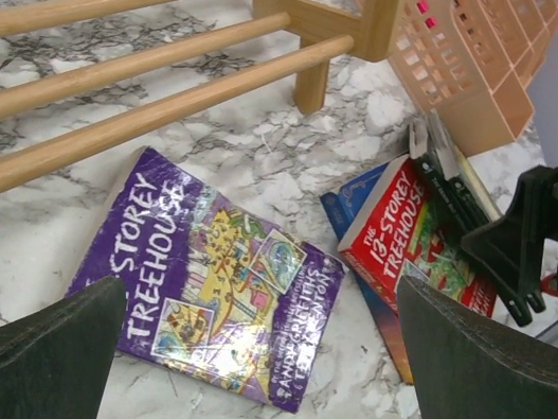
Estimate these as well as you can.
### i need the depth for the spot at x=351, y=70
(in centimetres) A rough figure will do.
52 cm.

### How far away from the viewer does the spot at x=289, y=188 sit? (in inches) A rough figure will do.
17 in.

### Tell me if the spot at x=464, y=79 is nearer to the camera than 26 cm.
No.

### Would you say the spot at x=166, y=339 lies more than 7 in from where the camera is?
Yes.

